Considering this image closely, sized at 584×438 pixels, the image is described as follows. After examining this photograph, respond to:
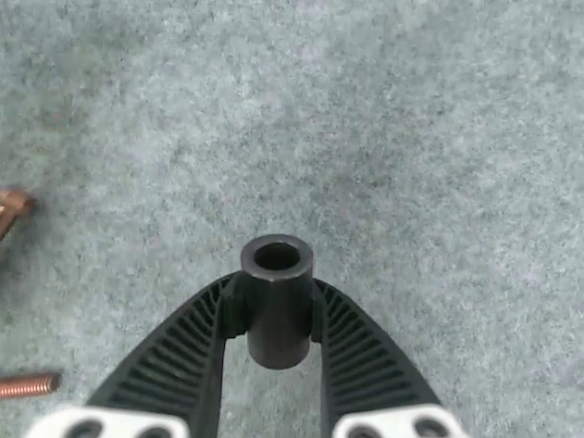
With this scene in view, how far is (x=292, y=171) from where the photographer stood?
23.0cm

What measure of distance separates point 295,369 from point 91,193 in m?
0.144

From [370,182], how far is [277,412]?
0.129m

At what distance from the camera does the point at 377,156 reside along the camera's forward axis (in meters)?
0.231

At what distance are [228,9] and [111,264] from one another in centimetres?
15.9

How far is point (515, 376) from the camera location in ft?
0.697

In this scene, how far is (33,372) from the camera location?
21.6 cm

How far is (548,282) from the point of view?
0.720 feet

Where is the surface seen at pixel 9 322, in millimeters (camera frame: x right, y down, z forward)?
(-146, 54, 220)

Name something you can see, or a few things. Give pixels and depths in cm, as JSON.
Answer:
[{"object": "black sleeve", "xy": [276, 310], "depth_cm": 11.3}]

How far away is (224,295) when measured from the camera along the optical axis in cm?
11.5

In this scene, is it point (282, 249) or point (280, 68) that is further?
point (280, 68)

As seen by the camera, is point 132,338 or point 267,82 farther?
point 267,82

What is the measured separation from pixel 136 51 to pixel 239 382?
0.192 metres

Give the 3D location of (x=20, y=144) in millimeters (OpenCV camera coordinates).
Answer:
(-149, -41, 234)

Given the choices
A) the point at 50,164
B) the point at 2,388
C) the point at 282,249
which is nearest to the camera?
the point at 282,249

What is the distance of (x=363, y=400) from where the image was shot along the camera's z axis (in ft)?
0.267

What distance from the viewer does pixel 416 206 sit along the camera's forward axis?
0.743 feet
